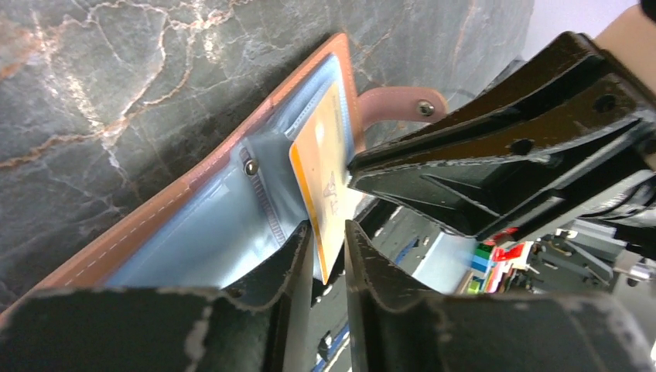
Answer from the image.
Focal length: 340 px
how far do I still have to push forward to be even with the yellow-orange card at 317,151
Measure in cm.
Around 2.2 centimetres
